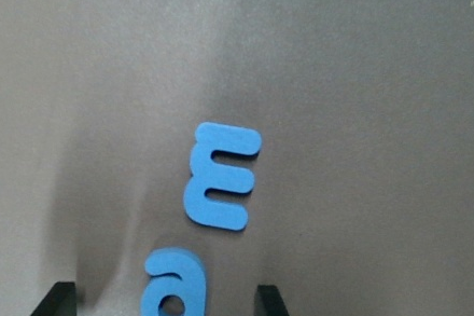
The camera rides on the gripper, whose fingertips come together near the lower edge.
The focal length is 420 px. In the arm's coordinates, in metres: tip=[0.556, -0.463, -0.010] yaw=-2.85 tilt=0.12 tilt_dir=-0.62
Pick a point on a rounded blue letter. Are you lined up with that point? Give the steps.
Rounded blue letter: pixel (172, 294)
Where the gripper would land: (165, 313)
Offset right in the image ≈ 0.004 m
Offset up in the image ≈ 0.009 m
Image right, in the arm's axes = (cos(yaw), sin(yaw)) = (cos(-2.85), sin(-2.85)) = (-0.958, -0.287)
Image up, in the arm's axes = (-sin(yaw), cos(yaw)) = (0.287, -0.958)
Move = offset right × image right + offset up × image up = 0.004 × (-0.958, -0.287) + 0.009 × (0.287, -0.958) = (-0.001, -0.010) m
Target = tip + move = (0.556, -0.463) + (-0.001, -0.010) = (0.555, -0.473) m
Distance to move = √((-0.001)² + (-0.010)²) = 0.010 m
Lined up (within 0.02 m)? 0.010 < 0.02, so yes
